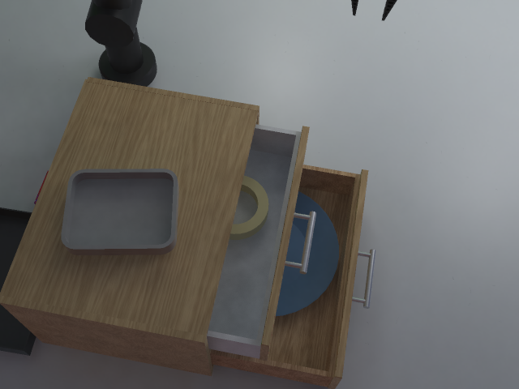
Does the tray located at column 121, row 211 or the spot at pixel column 499, row 147 sit farther from the camera?
Answer: spot at pixel column 499, row 147
What distance is there between the spot at pixel column 115, row 72 and the tray located at column 121, row 211? Answer in inches. Digits only.
Answer: 18.0
Could you tell me how far apart the spot at pixel column 225, row 292 and the spot at pixel column 343, row 199 really are? Answer in inches. Digits only.
Answer: 12.8
How far away does the spot at pixel column 366, row 162 sit from the point where this was shot? Answer in inches. Digits only.
Answer: 49.7
Distance of the spot at pixel column 72, row 310 from the lens? Answer in inches. Digits only.
Answer: 34.9
Report the depth value at the spot at pixel column 343, row 199. Answer in inches. Digits only.
Answer: 47.6
